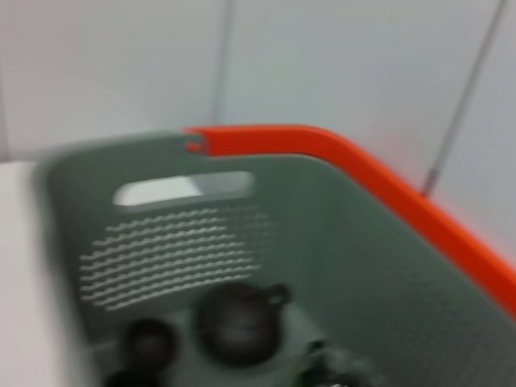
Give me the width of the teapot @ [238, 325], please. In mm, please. Somewhere near 76 mm.
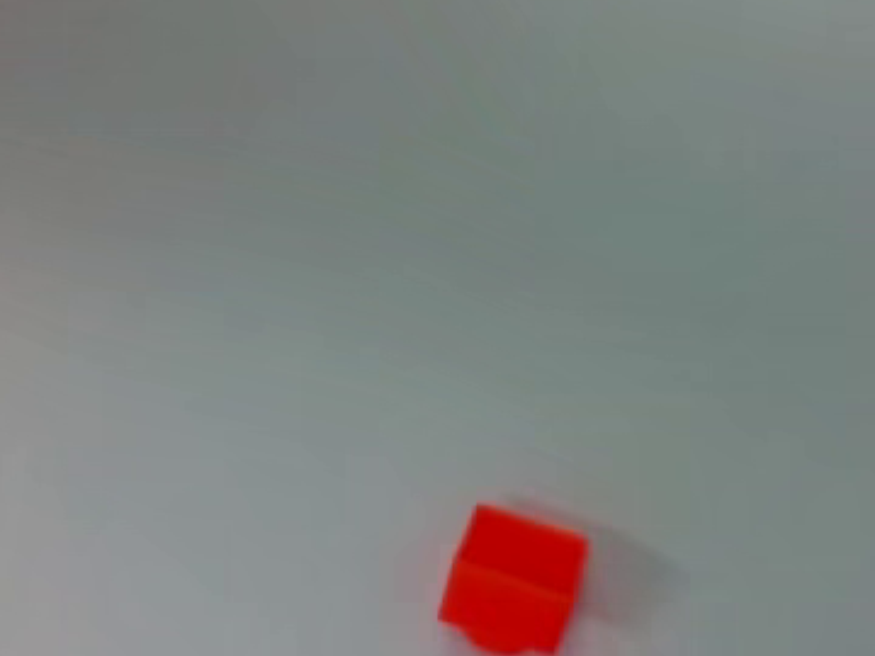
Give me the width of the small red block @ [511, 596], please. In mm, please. Somewhere near 16 mm.
